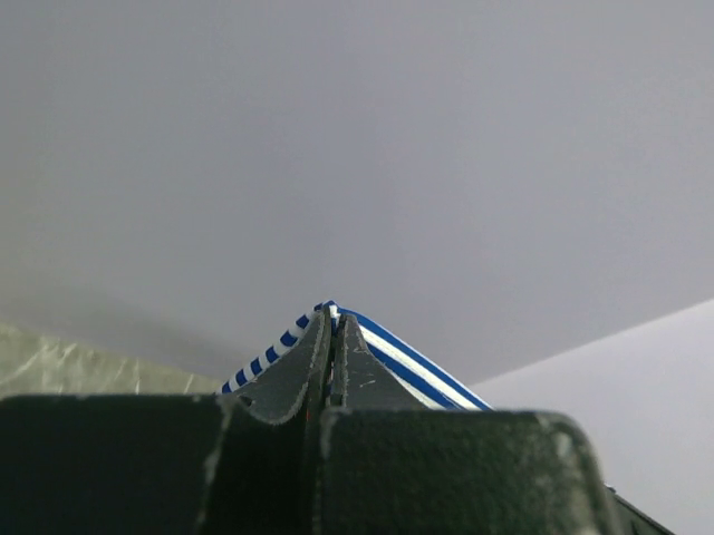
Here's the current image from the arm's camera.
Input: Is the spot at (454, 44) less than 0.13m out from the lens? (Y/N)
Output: N.
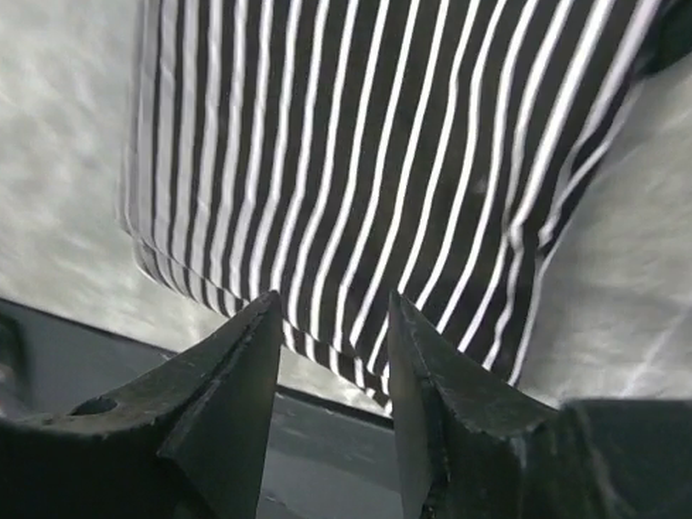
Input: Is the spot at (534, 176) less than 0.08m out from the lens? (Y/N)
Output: N.
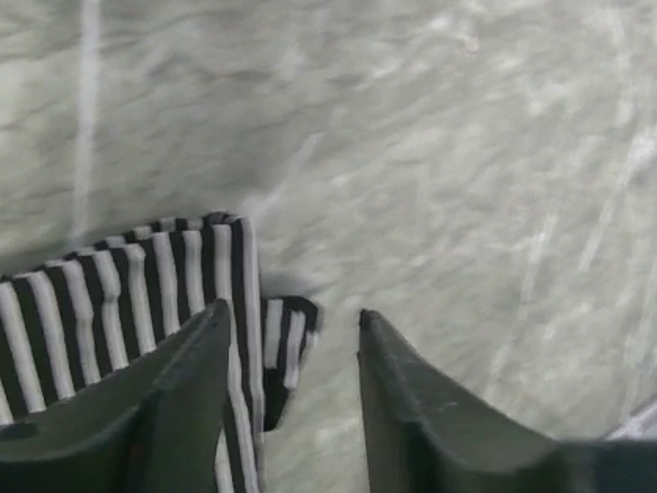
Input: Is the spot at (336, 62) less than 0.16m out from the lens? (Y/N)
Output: N.
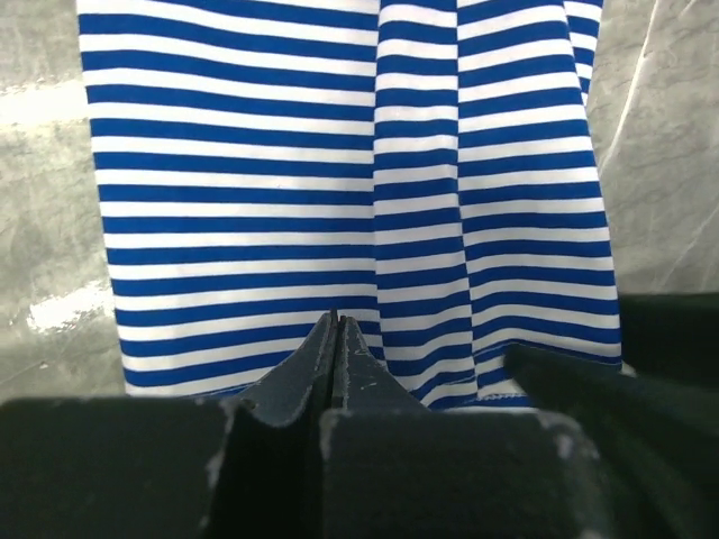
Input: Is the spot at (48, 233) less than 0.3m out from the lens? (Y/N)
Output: Y.
